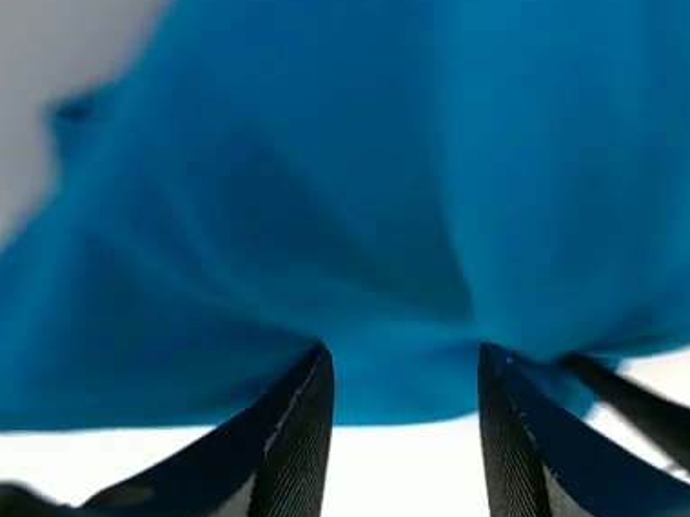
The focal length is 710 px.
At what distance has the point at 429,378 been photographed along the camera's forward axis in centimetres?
17.7

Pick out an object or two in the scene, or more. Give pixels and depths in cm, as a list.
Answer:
- blue cloth [552, 100]: 13.3 cm

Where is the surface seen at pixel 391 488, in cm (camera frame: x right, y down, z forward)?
(1.6, 8.0, 24.4)

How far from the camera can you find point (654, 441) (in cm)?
19.3

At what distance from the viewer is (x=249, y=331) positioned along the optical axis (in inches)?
5.64

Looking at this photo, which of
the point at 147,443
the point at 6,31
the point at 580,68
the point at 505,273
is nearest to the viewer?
the point at 6,31

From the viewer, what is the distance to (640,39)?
0.431 feet

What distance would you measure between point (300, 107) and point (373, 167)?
1.8 cm

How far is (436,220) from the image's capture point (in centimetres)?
13.9

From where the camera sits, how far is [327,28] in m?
0.114

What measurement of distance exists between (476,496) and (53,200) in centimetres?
21.6

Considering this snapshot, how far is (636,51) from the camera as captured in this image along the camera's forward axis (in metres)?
0.133

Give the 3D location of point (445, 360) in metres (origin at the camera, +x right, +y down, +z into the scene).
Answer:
(0.025, 0.025, 0.173)

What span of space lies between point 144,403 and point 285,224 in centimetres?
4.9

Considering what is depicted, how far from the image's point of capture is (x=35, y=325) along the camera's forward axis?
13.0 centimetres

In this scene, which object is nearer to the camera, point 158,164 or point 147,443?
point 158,164

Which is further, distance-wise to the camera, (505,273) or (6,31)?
(505,273)
